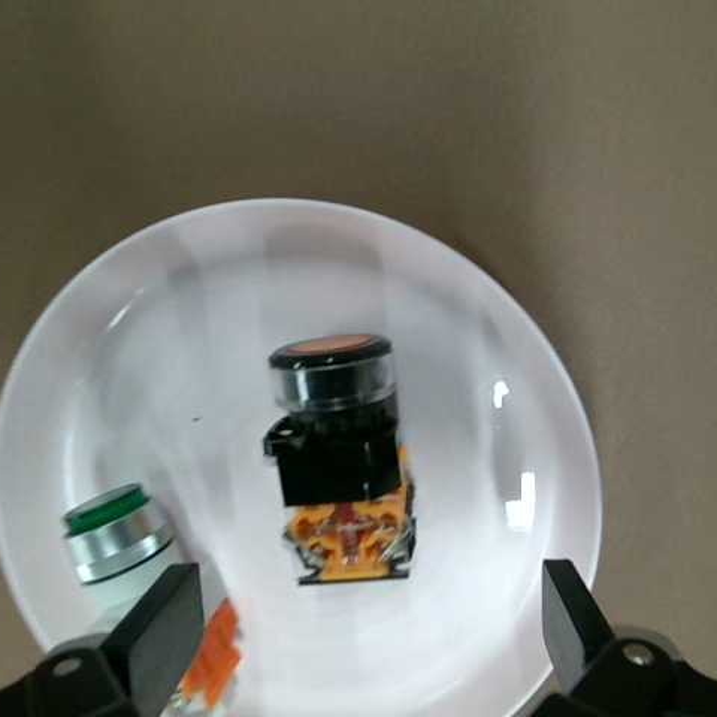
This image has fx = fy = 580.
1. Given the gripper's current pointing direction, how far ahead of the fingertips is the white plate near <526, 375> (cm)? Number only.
1.1
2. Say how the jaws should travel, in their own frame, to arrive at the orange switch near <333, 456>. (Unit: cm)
0.9 left, then 3.5 up, then 0.6 back
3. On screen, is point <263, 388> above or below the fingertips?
above
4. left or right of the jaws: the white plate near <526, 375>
right
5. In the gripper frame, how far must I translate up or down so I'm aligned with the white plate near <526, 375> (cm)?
5.4 up
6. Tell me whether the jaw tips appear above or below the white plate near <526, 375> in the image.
below
